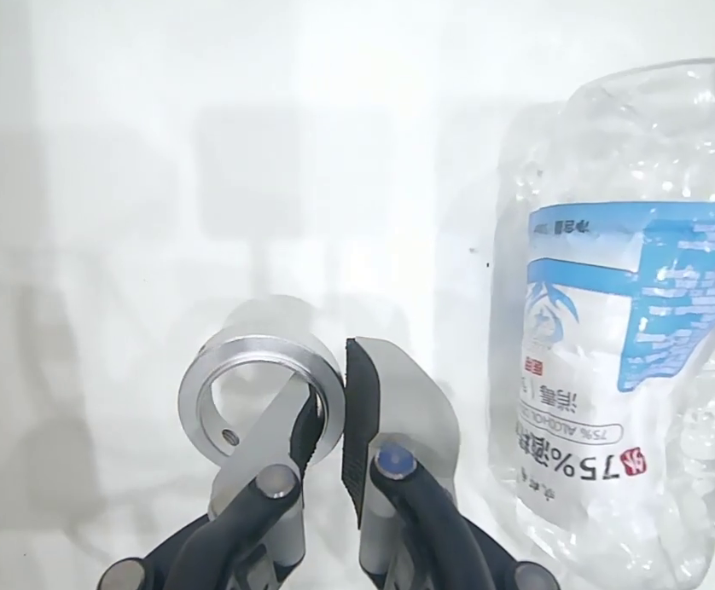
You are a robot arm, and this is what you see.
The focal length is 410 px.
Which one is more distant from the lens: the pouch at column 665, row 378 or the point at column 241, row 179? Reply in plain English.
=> Of the two, the pouch at column 665, row 378 and the point at column 241, row 179, the farther is the point at column 241, row 179.
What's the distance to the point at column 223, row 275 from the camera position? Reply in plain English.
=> The scene depth at the point at column 223, row 275 is 15.1 cm.
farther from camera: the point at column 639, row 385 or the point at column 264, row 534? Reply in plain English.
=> Ranking the point at column 639, row 385 and the point at column 264, row 534 by depth, the farther comes out as the point at column 639, row 385.
